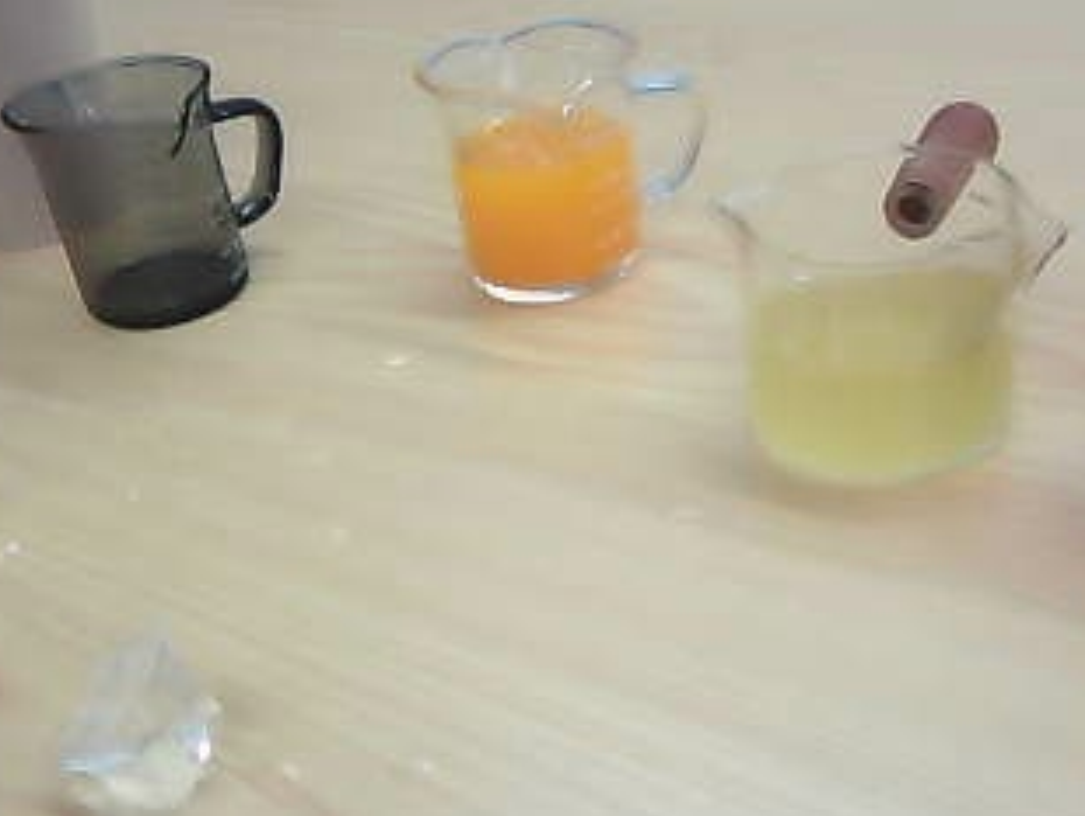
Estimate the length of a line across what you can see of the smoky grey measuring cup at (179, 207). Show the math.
Real size: about 8.0 cm
Edge pixels: (113, 61), (225, 306)
Size in the image = sqrt((225 - 113)^2 + (306 - 61)^2) = 269 px
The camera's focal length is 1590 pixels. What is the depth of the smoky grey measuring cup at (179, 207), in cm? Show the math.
Distance from the camera = focal length * real size / size in the image = 1590 * 8.0 / 269 = 47.3 cm
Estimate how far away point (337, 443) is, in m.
0.397
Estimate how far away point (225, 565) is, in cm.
36.1
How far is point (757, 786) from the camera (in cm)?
28.5
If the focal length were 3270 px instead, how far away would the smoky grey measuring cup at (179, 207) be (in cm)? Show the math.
Distance from the camera = focal length * real size / size in the image = 3270 * 8.0 / 269 = 97.2 cm
